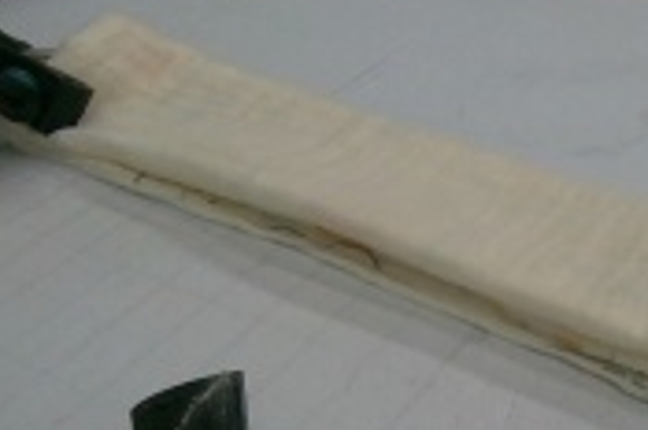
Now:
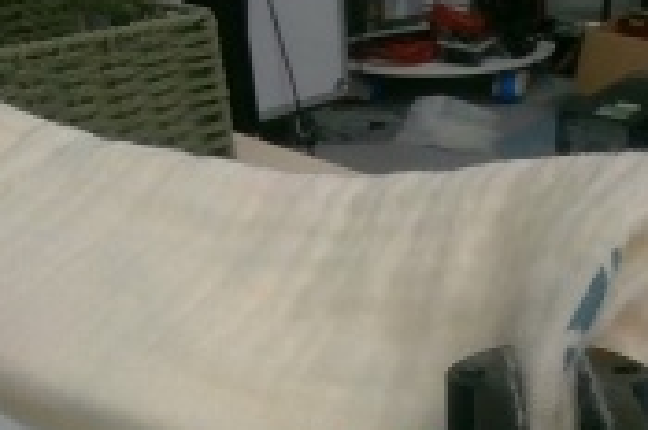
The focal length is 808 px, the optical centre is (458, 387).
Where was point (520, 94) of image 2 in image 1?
out of view
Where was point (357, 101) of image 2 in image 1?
out of view
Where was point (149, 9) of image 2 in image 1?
out of view
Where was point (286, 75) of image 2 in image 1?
out of view
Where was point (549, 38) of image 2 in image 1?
out of view
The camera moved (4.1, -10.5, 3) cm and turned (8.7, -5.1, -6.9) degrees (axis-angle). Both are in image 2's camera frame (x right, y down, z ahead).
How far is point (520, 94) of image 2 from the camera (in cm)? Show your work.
Match in image 1: out of view, so can't triangulate
Depth by eye ≈ 299.8 cm
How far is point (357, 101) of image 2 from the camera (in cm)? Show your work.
Match in image 1: out of view, so can't triangulate
Depth by eye ≈ 295.5 cm
